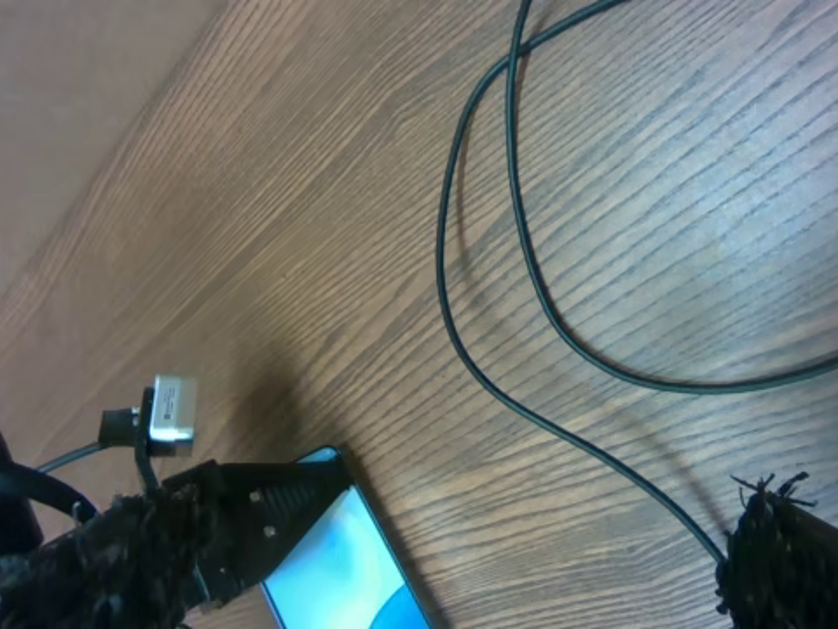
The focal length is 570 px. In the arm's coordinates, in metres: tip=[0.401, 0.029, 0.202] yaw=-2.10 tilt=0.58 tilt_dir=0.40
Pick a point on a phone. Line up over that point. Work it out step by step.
Phone: at (337, 586)
Going straight down, the gripper lands at: (670, 347)
Error right in the image: about -0.185 m
Error up in the image: about -0.159 m
Image right, in the arm's axes = (cos(yaw), sin(yaw)) = (cos(-2.10), sin(-2.10)) = (-0.505, -0.863)
Image up, in the arm's axes = (-sin(yaw), cos(yaw)) = (0.863, -0.505)
Move = error right * image right + error up * image up = -0.185 * (-0.505, -0.863) + (-0.159) * (0.863, -0.505) = (-0.044, 0.240) m
Goal = tip + move = (0.401, 0.029) + (-0.044, 0.240) = (0.357, 0.269) m
Distance to move = sqrt((-0.044)^2 + 0.240^2) = 0.244 m
Lined up before the move (within 0.02 m)? 0.244 >= 0.02, so no
